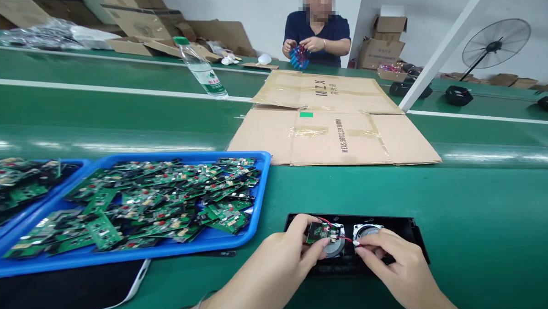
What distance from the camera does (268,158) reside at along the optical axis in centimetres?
39.7

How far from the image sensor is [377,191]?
288 mm

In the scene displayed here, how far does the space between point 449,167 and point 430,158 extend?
0.08 m

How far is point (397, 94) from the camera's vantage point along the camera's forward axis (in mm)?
594

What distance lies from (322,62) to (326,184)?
54.94 inches

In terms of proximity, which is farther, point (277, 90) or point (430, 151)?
point (277, 90)

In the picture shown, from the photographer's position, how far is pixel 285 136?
48.7cm

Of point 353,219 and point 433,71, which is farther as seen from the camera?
point 433,71

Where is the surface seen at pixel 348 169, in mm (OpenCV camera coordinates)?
(192, 54, 355)

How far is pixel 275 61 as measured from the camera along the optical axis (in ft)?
3.96

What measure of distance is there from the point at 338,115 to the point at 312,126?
0.14 m

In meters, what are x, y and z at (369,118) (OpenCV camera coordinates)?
(0.365, -0.197, 0.490)

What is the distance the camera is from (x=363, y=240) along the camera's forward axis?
0.17 metres

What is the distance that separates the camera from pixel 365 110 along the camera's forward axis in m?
0.53

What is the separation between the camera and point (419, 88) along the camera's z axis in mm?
391

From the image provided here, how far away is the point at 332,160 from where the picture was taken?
14.91 inches

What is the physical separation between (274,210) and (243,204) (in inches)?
2.45

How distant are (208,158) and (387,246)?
0.44 meters

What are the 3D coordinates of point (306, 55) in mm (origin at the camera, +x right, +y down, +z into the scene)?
(190, -811, 893)

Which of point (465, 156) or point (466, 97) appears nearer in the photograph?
point (465, 156)

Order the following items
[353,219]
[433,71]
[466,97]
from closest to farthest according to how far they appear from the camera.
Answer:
[353,219] < [433,71] < [466,97]

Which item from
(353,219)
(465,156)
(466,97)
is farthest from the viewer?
(466,97)

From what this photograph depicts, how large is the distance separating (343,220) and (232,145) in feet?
1.27
